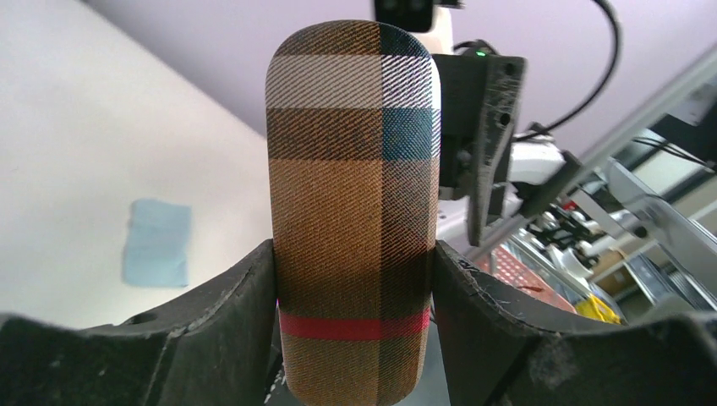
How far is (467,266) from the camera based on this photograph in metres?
0.11

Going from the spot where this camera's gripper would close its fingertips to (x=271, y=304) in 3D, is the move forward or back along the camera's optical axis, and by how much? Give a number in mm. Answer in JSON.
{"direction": "back", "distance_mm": 22}

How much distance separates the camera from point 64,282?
1.186ft

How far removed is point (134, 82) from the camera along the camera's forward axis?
2.103 feet

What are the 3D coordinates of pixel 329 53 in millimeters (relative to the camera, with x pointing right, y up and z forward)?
(-10, 48, 115)

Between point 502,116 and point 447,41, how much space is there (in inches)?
3.07

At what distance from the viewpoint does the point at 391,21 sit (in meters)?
0.25

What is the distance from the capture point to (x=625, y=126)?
0.71 m

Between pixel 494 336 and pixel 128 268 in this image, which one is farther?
pixel 128 268

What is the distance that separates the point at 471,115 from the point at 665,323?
0.21 meters

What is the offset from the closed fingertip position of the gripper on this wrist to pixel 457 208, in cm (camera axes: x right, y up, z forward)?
(13.7, 1.4, 36.4)

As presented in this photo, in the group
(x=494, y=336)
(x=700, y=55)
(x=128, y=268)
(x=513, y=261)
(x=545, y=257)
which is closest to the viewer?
(x=494, y=336)

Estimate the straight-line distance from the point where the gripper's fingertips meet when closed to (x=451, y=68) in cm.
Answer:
14.9

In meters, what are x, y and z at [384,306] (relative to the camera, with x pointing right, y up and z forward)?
(0.008, -0.036, 0.131)

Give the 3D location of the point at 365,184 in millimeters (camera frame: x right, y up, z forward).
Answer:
(1, 7, 121)

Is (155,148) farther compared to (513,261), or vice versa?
(513,261)

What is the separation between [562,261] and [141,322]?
5.033ft

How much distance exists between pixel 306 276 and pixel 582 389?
0.09 meters

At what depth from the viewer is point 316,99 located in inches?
4.62

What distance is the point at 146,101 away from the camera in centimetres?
62.9

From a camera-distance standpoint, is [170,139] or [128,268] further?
[170,139]

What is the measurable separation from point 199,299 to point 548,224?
1.55 metres

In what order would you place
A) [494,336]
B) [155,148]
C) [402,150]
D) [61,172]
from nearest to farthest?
[494,336]
[402,150]
[61,172]
[155,148]

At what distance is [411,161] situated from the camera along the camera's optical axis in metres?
0.12

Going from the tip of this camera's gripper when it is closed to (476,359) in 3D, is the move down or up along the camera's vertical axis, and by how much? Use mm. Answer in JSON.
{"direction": "down", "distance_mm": 21}

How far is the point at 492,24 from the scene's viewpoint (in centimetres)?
66.9

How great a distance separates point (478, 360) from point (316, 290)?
0.202ft
